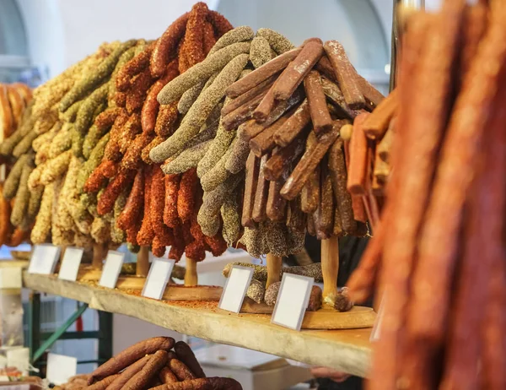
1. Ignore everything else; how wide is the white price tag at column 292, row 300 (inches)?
The white price tag at column 292, row 300: about 2.4 in.
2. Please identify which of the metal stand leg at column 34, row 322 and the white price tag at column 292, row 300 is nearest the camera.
That's the white price tag.
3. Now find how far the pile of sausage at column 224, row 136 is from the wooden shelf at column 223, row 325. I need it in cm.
Roughly 39.8 cm in a straight line.
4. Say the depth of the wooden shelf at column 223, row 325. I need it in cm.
About 215.1 cm from the camera.
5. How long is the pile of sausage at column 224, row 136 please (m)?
Somewhere around 0.440 m.
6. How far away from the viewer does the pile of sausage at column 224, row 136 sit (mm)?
The camera is 2183 mm from the pile of sausage at column 224, row 136.
